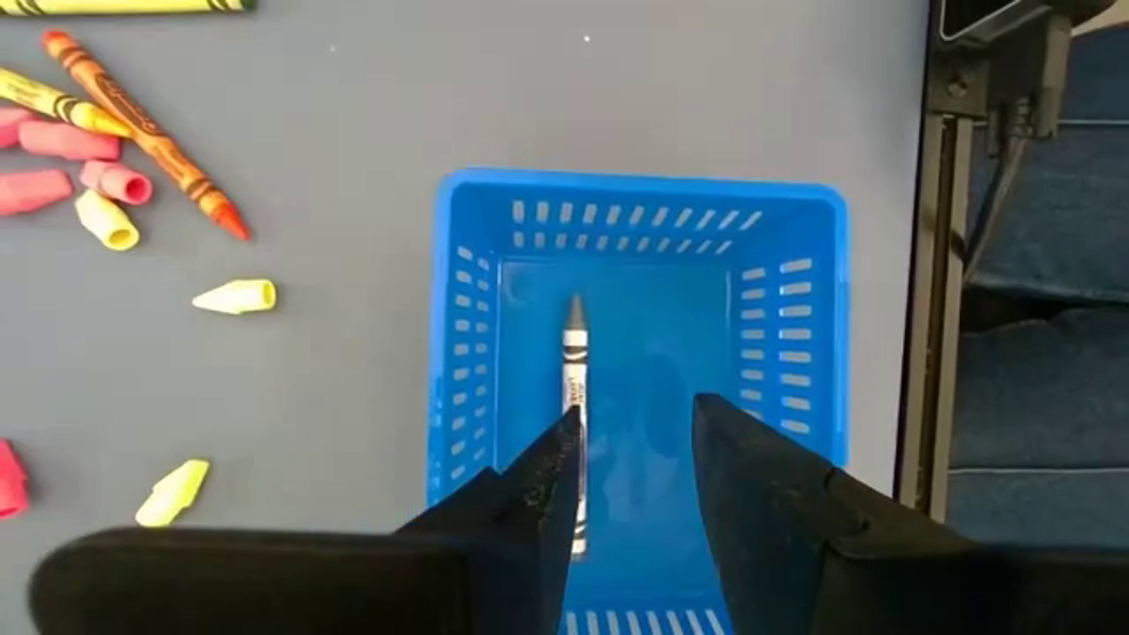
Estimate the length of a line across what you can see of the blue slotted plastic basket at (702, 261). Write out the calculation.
True span ~ 11.2 cm
Edge pixels: (431, 399), (845, 407)
Apparent span = sqrt((845 - 431)**2 + (407 - 399)**2) = 414 px
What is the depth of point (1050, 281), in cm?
40.9
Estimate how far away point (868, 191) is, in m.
0.22
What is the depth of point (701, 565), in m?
0.21
